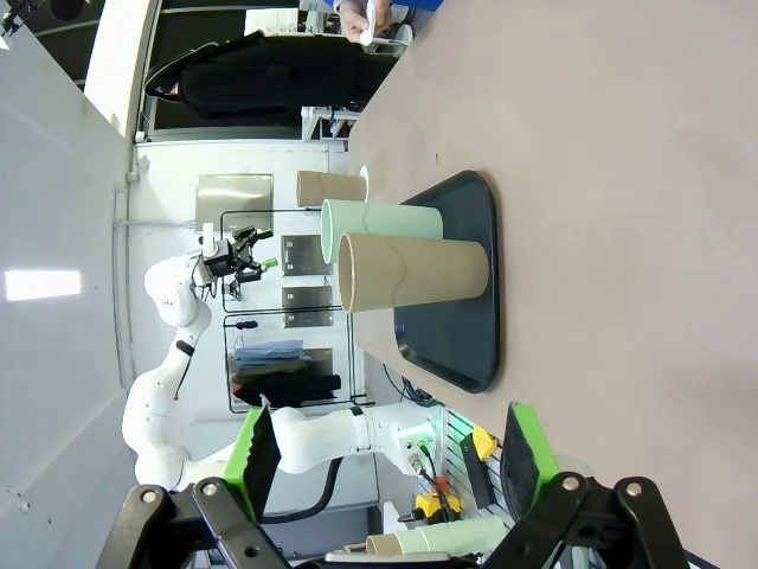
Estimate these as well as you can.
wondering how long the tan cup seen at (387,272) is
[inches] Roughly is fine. 7
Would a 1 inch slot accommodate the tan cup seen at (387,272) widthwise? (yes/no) no
